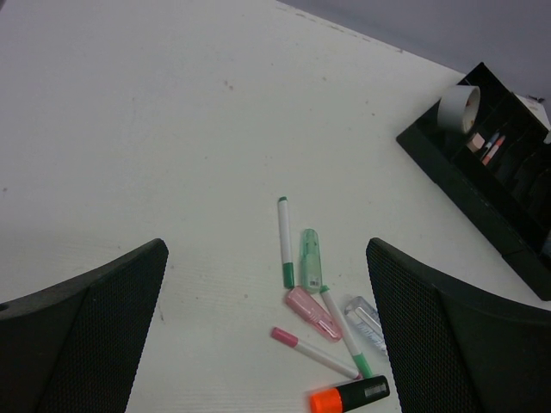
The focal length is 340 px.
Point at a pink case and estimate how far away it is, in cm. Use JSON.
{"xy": [299, 300], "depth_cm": 41.0}
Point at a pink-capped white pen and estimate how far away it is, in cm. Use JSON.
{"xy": [280, 335], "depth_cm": 38.8}
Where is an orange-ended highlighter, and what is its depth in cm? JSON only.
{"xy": [341, 399], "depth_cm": 37.5}
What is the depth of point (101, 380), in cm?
10.0
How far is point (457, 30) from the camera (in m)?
0.701
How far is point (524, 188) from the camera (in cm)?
67.0
